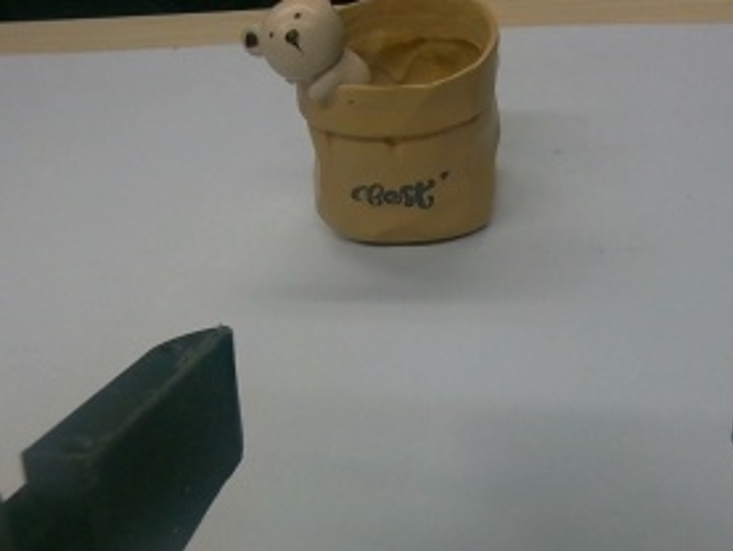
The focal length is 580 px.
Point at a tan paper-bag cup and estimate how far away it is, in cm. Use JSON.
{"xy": [403, 131], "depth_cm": 19.9}
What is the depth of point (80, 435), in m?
0.063
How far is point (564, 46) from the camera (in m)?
0.334
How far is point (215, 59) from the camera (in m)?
0.380
